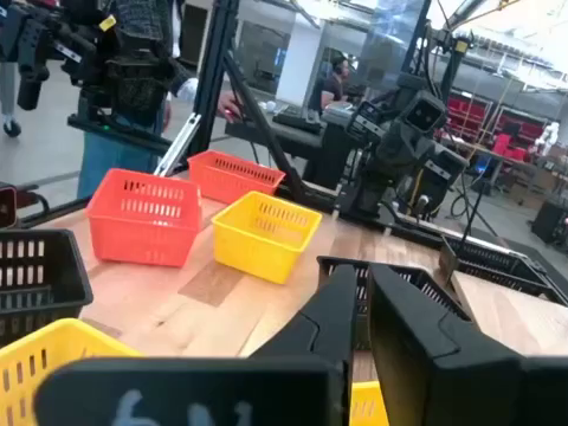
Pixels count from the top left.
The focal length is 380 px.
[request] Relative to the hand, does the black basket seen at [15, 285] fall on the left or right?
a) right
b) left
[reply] b
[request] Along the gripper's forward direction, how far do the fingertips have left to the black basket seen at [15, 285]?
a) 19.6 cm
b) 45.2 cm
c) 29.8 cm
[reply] a
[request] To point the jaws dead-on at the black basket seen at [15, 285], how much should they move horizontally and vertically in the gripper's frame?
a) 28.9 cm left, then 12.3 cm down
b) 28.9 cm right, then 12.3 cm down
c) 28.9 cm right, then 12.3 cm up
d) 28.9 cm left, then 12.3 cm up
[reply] a
